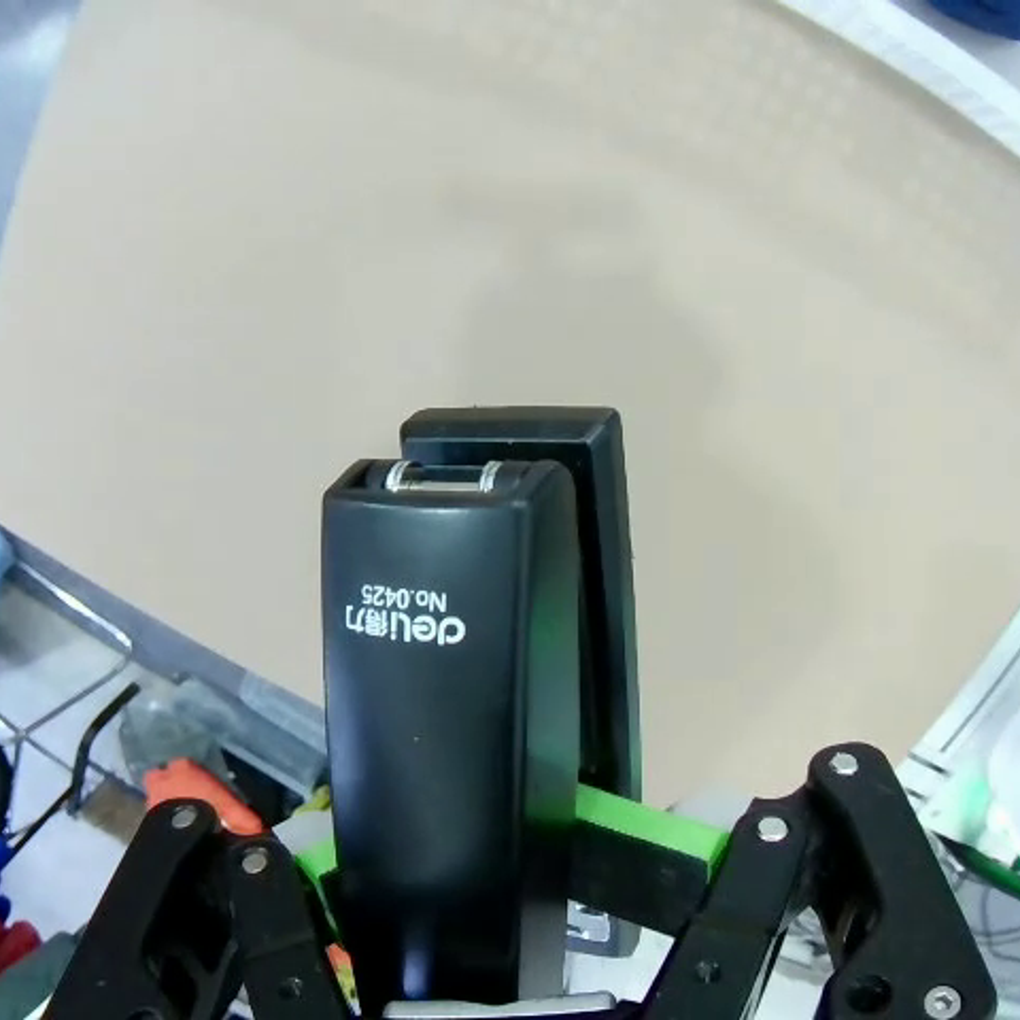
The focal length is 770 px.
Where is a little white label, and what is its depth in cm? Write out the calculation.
Pixel: (396, 615)
Edges: (345, 609), (461, 620)
Span in pixels = √((461 − 345)² + (620 − 609)²) = 117 px
Actual span ≈ 1.4 cm
Distance = focal length × actual span ÷ span in pixels = 770 × 1.4 ÷ 117 = 9.2 cm
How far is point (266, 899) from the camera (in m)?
0.093
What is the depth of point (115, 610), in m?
1.618
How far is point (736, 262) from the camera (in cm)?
31.2
